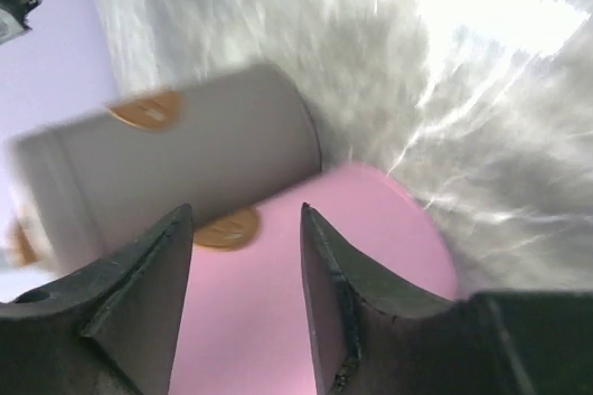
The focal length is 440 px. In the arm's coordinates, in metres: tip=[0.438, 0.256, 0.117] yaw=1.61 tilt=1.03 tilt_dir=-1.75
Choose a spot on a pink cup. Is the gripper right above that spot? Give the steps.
Pink cup: pixel (243, 372)
Where the gripper would land: (440, 128)
Offset right in the picture: about 0.022 m, ignoring height (the point only appears left of the landing spot because of the viewpoint)
Offset up in the picture: about -0.059 m
Picture right, in the arm's axes = (cos(yaw), sin(yaw)) = (cos(1.61), sin(1.61)) = (-0.039, 0.999)
Picture up, in the arm's axes = (-sin(yaw), cos(yaw)) = (-0.999, -0.039)
Move = offset right * picture right + offset up * picture up = 0.022 * (-0.039, 0.999) + (-0.059) * (-0.999, -0.039) = (0.058, 0.024) m
New position = tip + move = (0.438, 0.256) + (0.058, 0.024) = (0.496, 0.280) m
Distance to move = sqrt(0.058^2 + 0.024^2) = 0.063 m
Lined up (within 0.02 m)? 0.063 >= 0.02, so no
